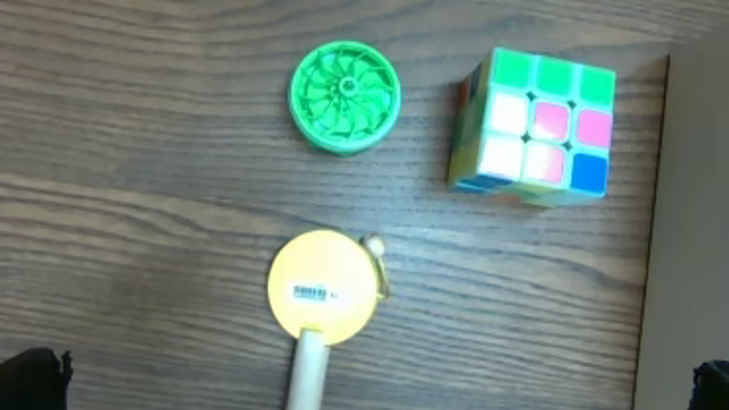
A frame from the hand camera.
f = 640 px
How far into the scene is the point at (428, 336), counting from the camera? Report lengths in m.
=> 0.309 m or so.
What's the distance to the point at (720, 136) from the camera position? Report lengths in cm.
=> Maybe 27.6 cm.
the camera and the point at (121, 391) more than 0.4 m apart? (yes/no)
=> No
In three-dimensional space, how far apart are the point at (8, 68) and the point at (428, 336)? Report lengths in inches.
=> It comes to 9.2 in.
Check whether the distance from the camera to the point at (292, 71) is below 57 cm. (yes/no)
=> Yes
